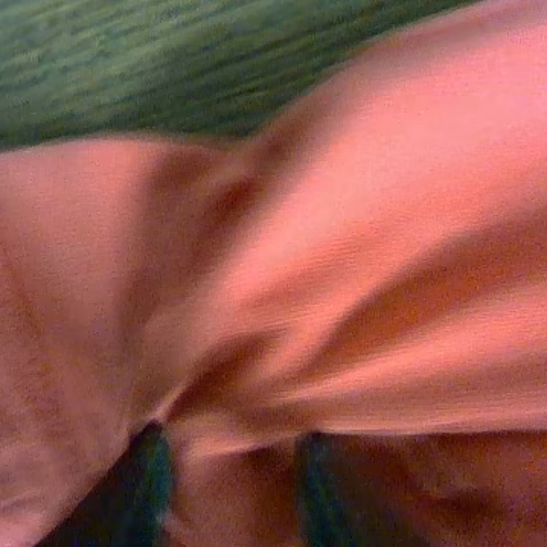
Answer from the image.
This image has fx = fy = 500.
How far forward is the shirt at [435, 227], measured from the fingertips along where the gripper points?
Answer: I'd say 15 millimeters.
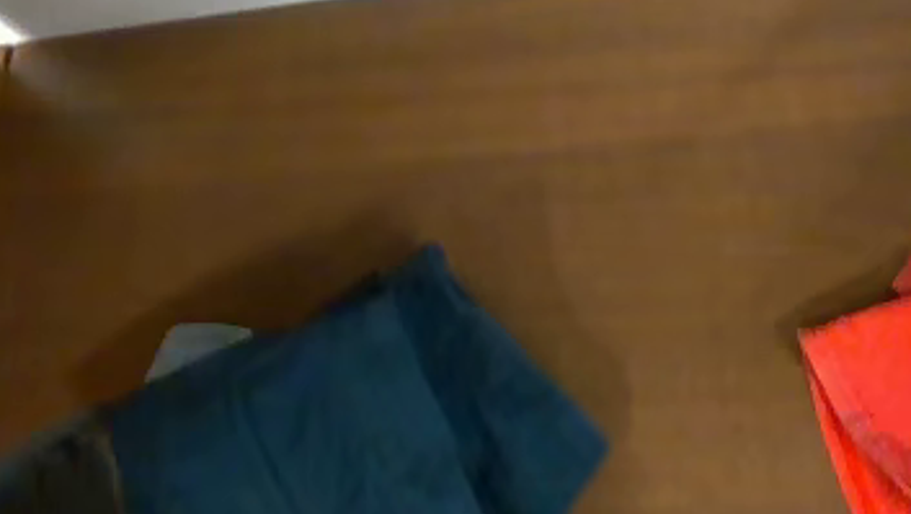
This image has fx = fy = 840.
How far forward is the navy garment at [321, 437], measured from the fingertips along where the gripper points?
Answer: I'd say 271 millimeters.
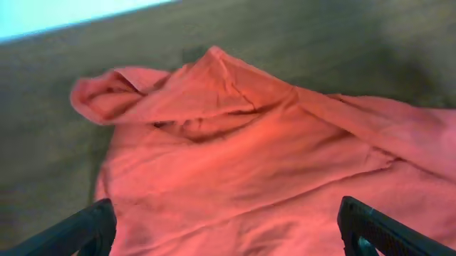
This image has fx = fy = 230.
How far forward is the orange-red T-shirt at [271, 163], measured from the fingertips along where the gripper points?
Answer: I'd say 135 millimeters.
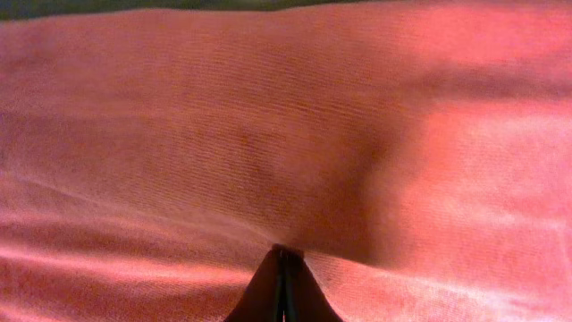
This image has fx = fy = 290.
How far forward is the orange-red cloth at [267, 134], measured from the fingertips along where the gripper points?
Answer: I'd say 16 millimeters.
